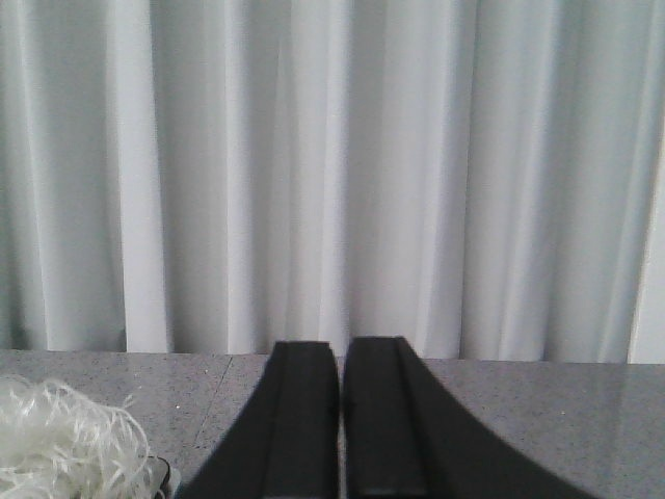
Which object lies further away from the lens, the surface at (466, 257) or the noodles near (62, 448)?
the surface at (466, 257)
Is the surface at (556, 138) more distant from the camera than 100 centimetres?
no
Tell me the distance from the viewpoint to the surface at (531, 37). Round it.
about 65 centimetres
